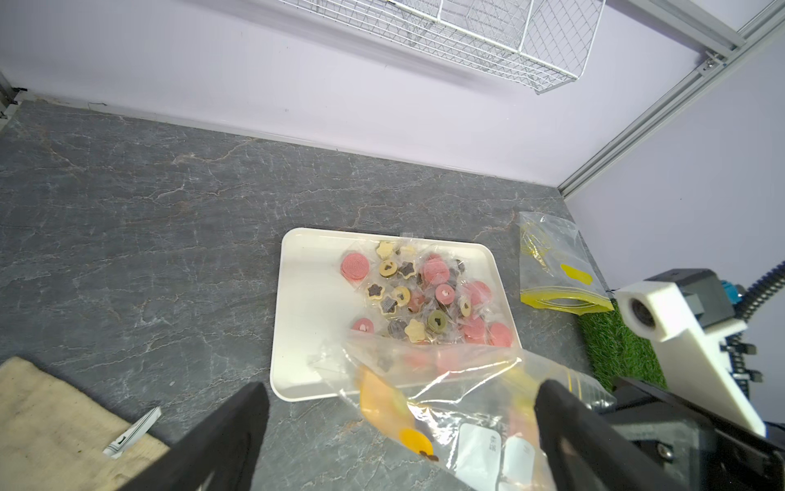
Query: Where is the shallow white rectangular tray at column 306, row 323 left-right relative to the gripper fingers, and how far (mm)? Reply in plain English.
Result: The lateral move that lines the hand up with the shallow white rectangular tray at column 306, row 323 is 124 mm left.
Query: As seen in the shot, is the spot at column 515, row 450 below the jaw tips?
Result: Yes.
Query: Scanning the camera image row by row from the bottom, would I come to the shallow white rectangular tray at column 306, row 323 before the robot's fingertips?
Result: No.
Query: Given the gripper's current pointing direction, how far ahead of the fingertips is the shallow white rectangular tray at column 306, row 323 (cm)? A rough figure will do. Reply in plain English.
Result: Counting only the direction the gripper points, the shallow white rectangular tray at column 306, row 323 is ahead of the jaw tips by 23 cm.
